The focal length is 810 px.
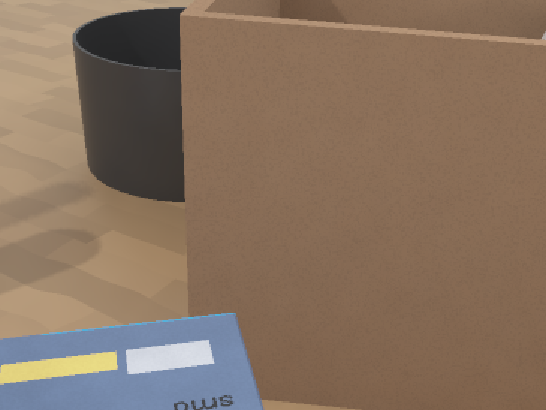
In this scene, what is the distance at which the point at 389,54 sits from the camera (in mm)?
368

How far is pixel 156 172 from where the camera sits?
26.78 inches

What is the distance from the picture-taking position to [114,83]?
0.656 m

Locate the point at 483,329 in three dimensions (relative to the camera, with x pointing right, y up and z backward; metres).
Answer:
(0.113, -0.067, -0.426)

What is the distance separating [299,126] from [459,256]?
0.106 metres

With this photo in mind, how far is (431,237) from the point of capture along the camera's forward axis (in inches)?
15.99

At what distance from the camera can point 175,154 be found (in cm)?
66.9

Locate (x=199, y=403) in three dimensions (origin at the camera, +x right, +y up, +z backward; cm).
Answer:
(-2.0, -5.6, -22.9)

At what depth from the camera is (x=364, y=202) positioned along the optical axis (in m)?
0.403

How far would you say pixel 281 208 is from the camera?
0.412 meters

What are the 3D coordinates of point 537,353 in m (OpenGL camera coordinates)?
(0.143, -0.081, -0.428)

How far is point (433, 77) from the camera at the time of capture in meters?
0.369

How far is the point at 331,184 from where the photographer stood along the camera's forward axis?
0.402m
